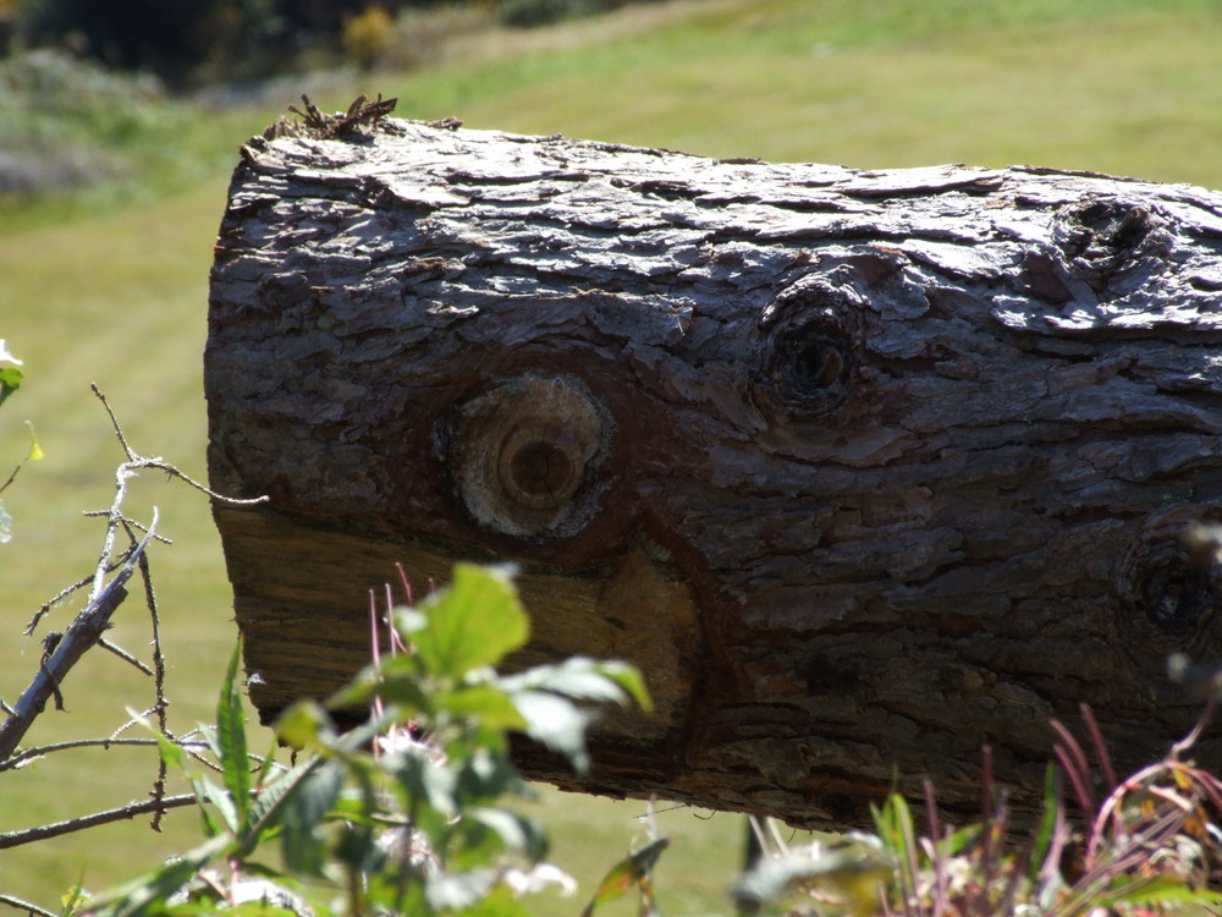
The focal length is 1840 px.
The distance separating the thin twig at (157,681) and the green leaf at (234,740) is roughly 23.4 centimeters.
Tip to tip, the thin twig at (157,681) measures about 17.4 centimeters.
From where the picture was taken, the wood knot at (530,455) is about 106.2 centimeters away.
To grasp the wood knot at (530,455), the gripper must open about 9.4 centimeters.
